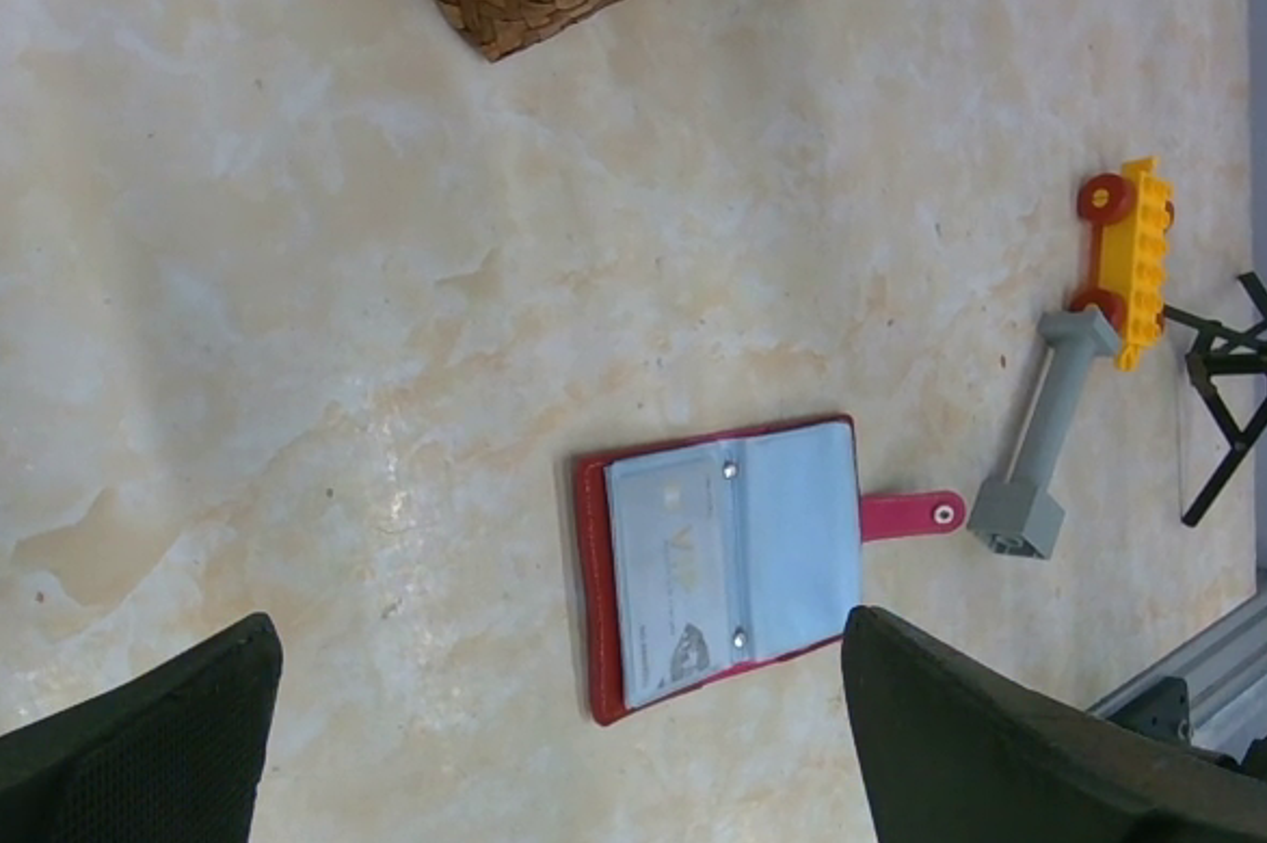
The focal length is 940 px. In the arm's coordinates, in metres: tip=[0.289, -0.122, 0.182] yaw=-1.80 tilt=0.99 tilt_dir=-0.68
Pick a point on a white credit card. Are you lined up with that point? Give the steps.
White credit card: at (669, 489)
Going straight down, the gripper lands at: (267, 561)
Offset right in the image: about 0.152 m
Offset up in the image: about 0.023 m
Image right, in the arm's axes = (cos(yaw), sin(yaw)) = (cos(-1.80), sin(-1.80)) = (-0.227, -0.974)
Image up, in the arm's axes = (-sin(yaw), cos(yaw)) = (0.974, -0.227)
Move = offset right * image right + offset up * image up = 0.152 * (-0.227, -0.974) + 0.023 * (0.974, -0.227) = (-0.012, -0.153) m
Goal = tip + move = (0.289, -0.122) + (-0.012, -0.153) = (0.277, -0.275) m
Length of the move = sqrt((-0.012)^2 + (-0.153)^2) = 0.153 m
Lined up (within 0.02 m)? 0.153 >= 0.02, so no
